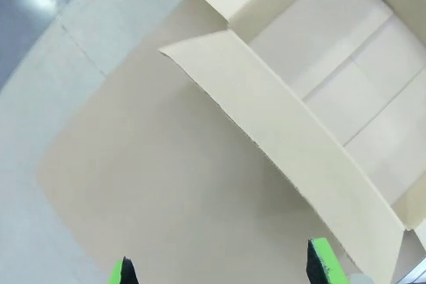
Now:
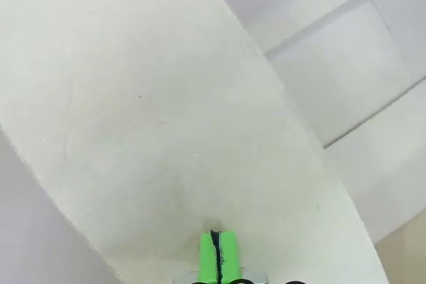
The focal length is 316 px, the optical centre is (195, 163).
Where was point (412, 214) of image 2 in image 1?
[411, 182]
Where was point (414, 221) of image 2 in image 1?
[413, 186]
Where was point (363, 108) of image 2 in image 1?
[361, 121]
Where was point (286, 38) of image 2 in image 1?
[311, 90]
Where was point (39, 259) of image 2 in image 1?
[171, 246]
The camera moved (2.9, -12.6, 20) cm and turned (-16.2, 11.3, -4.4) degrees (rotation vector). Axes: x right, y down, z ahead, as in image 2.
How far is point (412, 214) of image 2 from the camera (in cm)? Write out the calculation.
Same point in image 1: (411, 182)
Lens distortion: too large to triangulate
Depth by eye ≈ 27.0 cm
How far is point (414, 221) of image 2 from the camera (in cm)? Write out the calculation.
Same point in image 1: (413, 186)
Lens distortion: too large to triangulate
Depth by eye ≈ 26.7 cm
